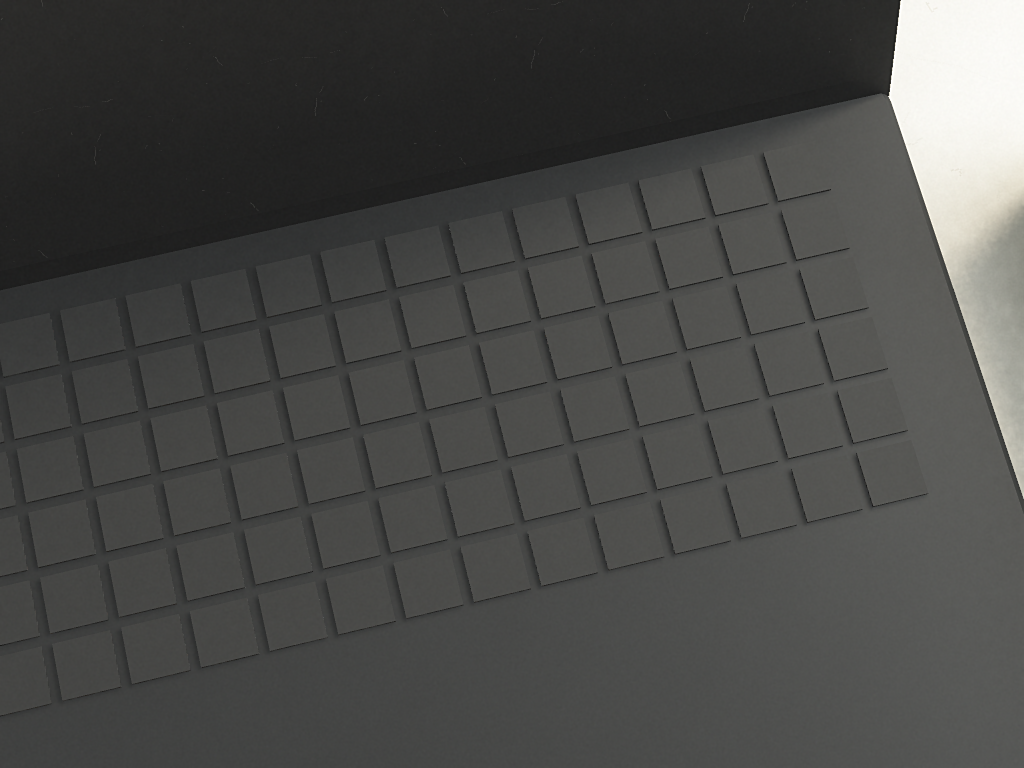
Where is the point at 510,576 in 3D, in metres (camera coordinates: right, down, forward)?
(0.000, 0.053, 0.606)

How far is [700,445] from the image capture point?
0.618 m

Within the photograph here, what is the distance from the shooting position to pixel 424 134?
621 mm

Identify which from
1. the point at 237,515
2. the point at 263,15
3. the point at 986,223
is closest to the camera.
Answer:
the point at 263,15

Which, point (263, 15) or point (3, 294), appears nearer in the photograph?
point (263, 15)

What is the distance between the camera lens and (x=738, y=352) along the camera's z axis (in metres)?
0.627

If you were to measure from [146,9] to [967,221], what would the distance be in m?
0.252

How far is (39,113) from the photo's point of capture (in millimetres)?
579

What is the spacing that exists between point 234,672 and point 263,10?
0.581ft

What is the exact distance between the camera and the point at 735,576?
1.992 ft

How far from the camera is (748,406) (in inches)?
24.53

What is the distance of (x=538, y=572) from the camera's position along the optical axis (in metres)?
0.606

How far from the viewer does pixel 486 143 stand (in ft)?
2.069

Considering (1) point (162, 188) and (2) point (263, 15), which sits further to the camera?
(1) point (162, 188)

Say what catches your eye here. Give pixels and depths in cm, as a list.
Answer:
- laptop (487, 395): 62.4 cm

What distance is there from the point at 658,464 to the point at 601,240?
2.73 inches

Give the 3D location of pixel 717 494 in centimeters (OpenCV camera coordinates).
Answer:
(5.7, 3.1, 61.4)

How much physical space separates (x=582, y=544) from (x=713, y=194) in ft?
0.369
